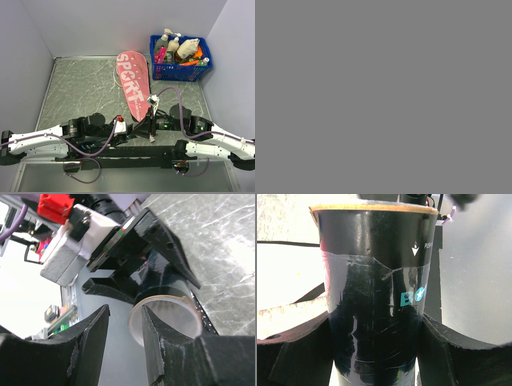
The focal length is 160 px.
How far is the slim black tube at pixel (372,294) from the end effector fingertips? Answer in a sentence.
Measured at the fingertips, my distance to the slim black tube at pixel (372,294) is 7.7 cm.
